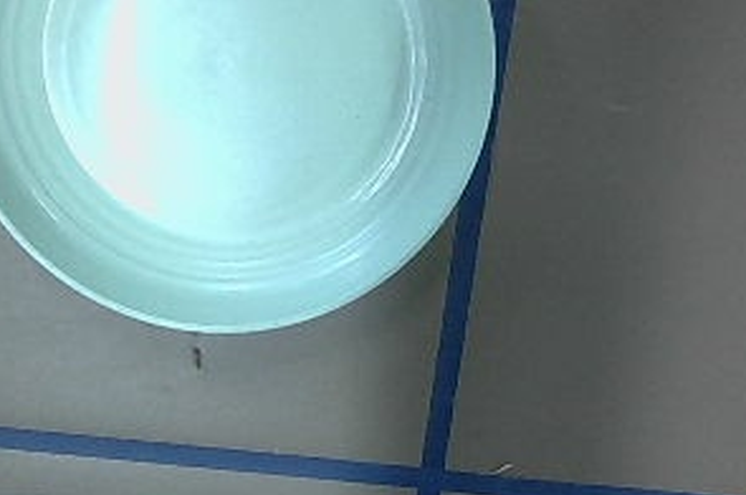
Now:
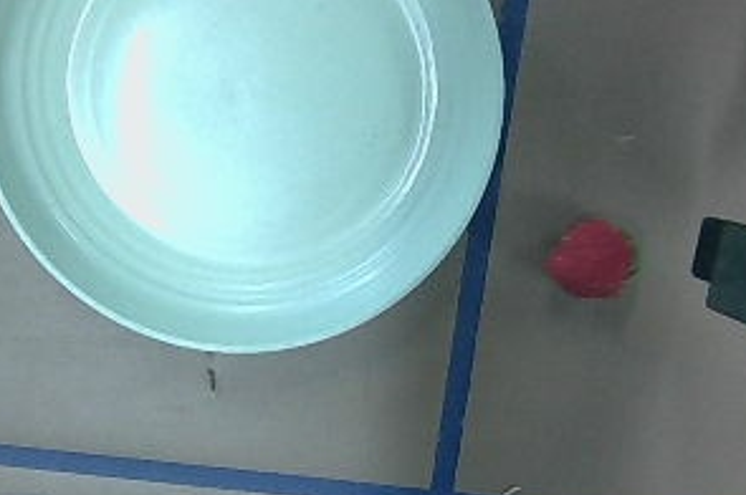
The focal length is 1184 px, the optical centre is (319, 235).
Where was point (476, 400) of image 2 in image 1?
[467, 376]
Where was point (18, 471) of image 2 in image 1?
[1, 451]
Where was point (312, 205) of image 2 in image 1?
[298, 180]
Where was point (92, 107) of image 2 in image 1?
[69, 80]
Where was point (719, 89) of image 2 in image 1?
[716, 57]
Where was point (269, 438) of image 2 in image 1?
[256, 416]
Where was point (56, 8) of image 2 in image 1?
out of view
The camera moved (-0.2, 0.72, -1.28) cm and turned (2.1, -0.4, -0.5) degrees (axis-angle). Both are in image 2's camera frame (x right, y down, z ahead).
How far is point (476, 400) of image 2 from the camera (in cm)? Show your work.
In image 1: (467, 376)
Lens distortion: small
With the camera's turn undone = (467, 376) rotated by (-2.1, 0.4, 0.5) degrees = (475, 422)
Shift in y = 422 − 400 = 22 px
Pixels from centre = 422 − 235 = 187 px
Depth = (focal length × move down − pixels from centre × move ahead) ÷ shift = (1184 × 0.72 − 187 × (-1.28)) ÷ 22 = (852.48 − (-239.36)) ÷ 22 = 1091.84 ÷ 22 = 49.6 cm
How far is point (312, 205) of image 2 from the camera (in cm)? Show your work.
In image 1: (298, 180)
Lens distortion: small
With the camera's turn undone = (298, 180) rotated by (-2.1, 0.4, 0.5) degrees = (307, 223)
Shift in y = 223 − 205 = 18 px
Pixels from centre = 223 − 235 = -12 px
Depth = (focal length × move down − pixels from centre × move ahead) ÷ shift = (1184 × 0.72 − (-12) × (-1.28)) ÷ 18 = (852.48 − 15.36) ÷ 18 = 837.12 ÷ 18 = 46.5 cm
